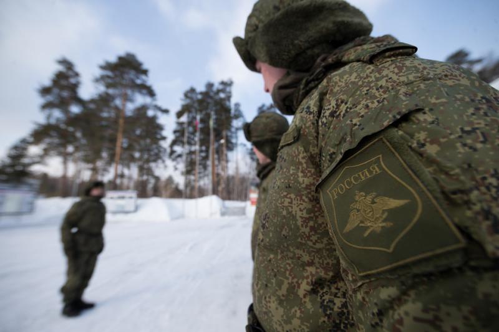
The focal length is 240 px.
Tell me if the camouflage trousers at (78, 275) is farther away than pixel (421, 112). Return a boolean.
True
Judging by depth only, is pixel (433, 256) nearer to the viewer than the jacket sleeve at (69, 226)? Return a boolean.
True
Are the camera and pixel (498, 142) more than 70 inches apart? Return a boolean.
False
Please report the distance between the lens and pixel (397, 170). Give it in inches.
Roughly 33.9 inches.
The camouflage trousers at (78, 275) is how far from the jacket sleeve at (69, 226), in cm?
Roughly 63.5 centimeters.
